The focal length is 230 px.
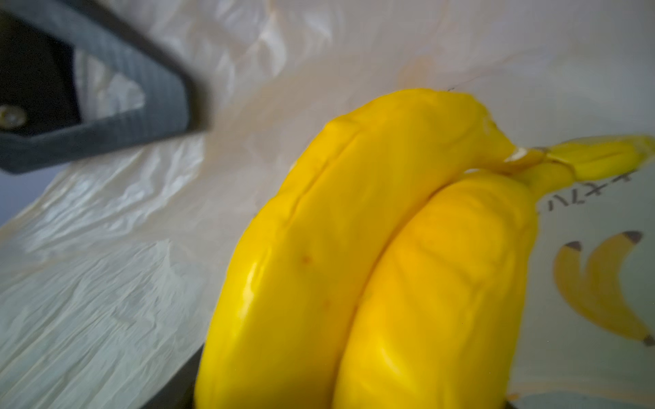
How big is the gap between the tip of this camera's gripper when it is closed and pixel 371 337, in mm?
46

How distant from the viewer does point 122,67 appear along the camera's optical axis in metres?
0.057

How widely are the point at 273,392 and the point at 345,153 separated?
0.054 metres

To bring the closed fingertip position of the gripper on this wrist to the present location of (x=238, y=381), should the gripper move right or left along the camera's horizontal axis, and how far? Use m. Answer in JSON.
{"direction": "left", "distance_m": 0.017}

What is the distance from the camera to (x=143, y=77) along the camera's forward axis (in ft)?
0.187

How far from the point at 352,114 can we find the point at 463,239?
0.041m

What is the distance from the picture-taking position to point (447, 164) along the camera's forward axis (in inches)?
2.58

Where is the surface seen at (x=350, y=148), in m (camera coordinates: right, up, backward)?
(0.007, 0.011, -0.056)

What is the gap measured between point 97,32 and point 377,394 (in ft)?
0.332

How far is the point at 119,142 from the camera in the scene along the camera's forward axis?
0.063 meters

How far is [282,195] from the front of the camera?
2.26 inches

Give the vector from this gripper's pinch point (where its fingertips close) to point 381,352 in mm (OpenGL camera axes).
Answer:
(14, 18, 43)

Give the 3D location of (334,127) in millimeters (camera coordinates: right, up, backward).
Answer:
(3, 17, -59)

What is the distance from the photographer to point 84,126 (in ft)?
0.203

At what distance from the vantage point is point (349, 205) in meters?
0.056

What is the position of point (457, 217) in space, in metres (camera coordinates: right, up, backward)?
(0.034, -0.005, -0.059)

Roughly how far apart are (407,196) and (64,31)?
92mm

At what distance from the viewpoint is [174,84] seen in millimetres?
57

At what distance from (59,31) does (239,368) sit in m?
0.086

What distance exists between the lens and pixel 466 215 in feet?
0.192

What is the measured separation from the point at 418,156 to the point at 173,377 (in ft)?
0.266
